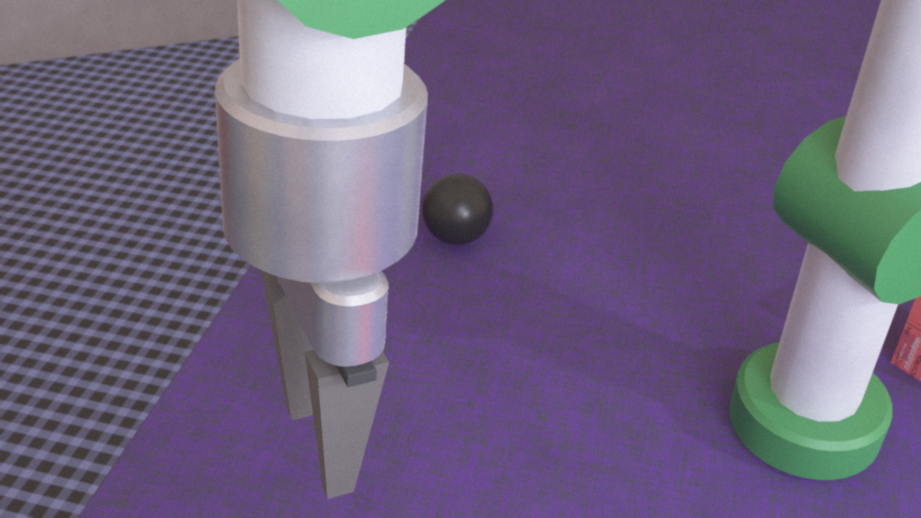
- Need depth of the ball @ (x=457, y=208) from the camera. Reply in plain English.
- Along the camera's viewing axis, the ball @ (x=457, y=208) is 776 millimeters out.
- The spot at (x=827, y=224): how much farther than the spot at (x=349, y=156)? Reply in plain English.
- The camera's distance to the spot at (x=827, y=224) is greater than its distance to the spot at (x=349, y=156) by 208 millimeters.
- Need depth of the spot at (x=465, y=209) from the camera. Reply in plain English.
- The range from the camera to the spot at (x=465, y=209) is 777 millimeters.
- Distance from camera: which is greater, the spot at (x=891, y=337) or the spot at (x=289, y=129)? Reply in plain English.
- Of the spot at (x=891, y=337) and the spot at (x=289, y=129), the camera is farther from the spot at (x=891, y=337).
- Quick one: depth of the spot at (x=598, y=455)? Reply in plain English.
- The distance from the camera to the spot at (x=598, y=455) comes out to 646 millimeters.
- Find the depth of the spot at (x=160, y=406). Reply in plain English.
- The camera sees the spot at (x=160, y=406) at a depth of 675 millimeters.
